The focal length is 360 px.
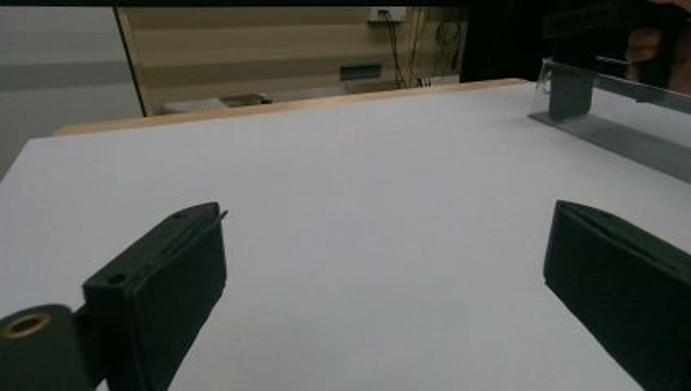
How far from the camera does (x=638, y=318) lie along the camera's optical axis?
68 mm

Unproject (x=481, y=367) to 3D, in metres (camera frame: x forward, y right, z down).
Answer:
(0.166, 0.064, 0.081)

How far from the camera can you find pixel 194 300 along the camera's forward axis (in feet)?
0.259

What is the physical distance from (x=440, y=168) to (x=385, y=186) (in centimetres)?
6.6

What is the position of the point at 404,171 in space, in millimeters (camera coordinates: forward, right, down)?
(328, 54, -22)

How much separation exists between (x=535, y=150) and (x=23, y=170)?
48.8 cm

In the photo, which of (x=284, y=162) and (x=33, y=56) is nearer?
(x=284, y=162)

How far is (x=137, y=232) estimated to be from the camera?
0.240m

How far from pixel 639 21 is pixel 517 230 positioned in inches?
10.57

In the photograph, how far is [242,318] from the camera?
0.185 m

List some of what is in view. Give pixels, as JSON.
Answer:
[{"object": "clear rack", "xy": [620, 114]}]

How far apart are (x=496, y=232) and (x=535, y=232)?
29 millimetres

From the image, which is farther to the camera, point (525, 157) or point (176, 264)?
point (525, 157)

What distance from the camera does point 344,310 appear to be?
191 millimetres

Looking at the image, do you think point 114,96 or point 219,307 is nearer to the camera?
point 219,307

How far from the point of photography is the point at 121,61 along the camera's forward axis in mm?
1185

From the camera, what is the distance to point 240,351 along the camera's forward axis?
0.169 meters

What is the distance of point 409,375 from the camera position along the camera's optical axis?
16.2 centimetres
